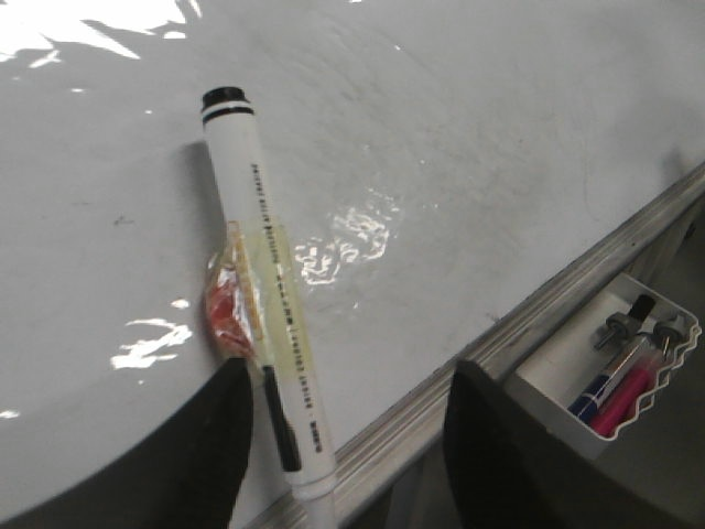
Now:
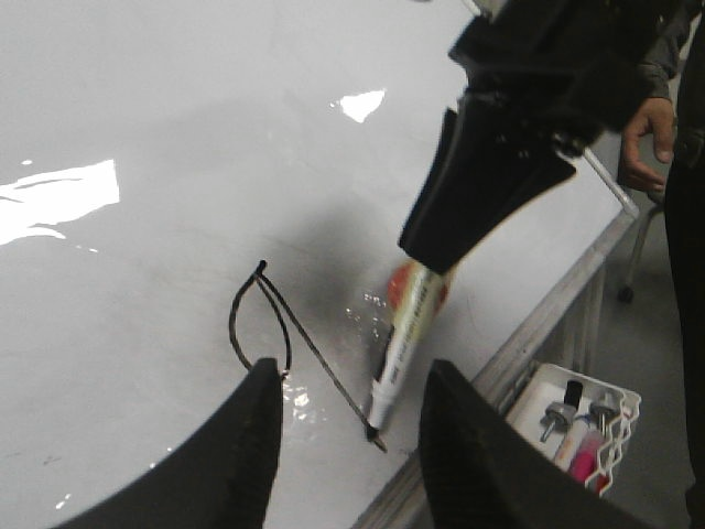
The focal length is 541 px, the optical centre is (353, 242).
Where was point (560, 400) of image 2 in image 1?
[625, 312]
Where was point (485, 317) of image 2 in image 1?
[598, 199]
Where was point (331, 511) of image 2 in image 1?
[405, 355]
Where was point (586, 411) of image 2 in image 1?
[650, 330]
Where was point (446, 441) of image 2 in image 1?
on the gripper
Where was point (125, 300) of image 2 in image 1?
[215, 61]
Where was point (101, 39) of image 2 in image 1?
out of view
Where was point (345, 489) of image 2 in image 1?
[423, 337]
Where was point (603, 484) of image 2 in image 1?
[645, 405]
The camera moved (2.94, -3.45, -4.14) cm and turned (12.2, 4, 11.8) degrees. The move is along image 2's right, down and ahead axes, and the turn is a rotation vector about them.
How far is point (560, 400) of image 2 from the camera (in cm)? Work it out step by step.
Same point in image 1: (625, 312)
Lens distortion: small
With the camera's turn undone = (625, 312) rotated by (-12.2, -4, -11.8) degrees = (609, 374)
Parallax in x = 609 − 560 = 49 px
Pixels from centre = 609 − 353 = 256 px
Depth = (focal length × move right − pixels from centre × move ahead) / parallax = (541 × 2.94 − 256 × (-4.14)) / 49 = (1590.54 − (-1059.84)) / 49 = 2650.38 / 49 = 54.1 cm
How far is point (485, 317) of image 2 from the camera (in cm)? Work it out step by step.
Same point in image 1: (598, 199)
Lens distortion: small
With the camera's turn undone = (598, 199) rotated by (-12.2, -4, -11.8) degrees = (551, 269)
Parallax in x = 551 − 485 = 66 px
Pixels from centre = 551 − 353 = 198 px
Depth = (focal length × move right − pixels from centre × move ahead) / parallax = (541 × 2.94 − 198 × (-4.14)) / 66 = (1590.54 − (-819.72)) / 66 = 2410.26 / 66 = 36.5 cm
